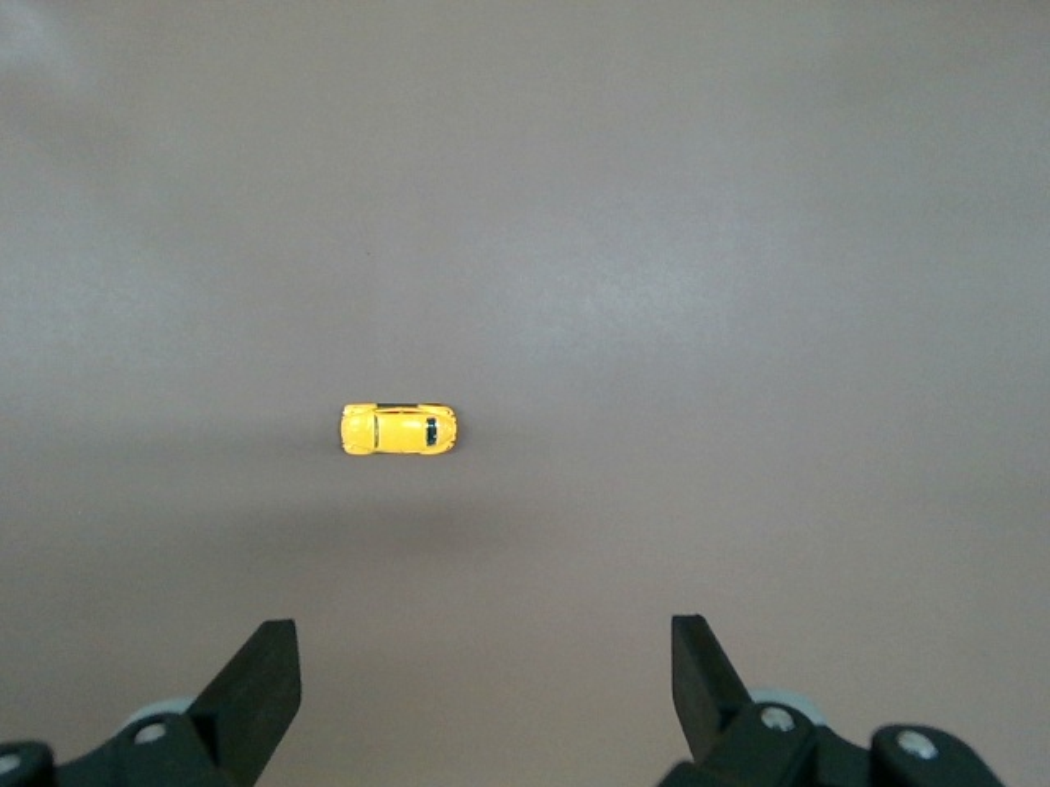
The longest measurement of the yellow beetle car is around 10.1 centimetres.
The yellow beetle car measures 4.5 centimetres across.
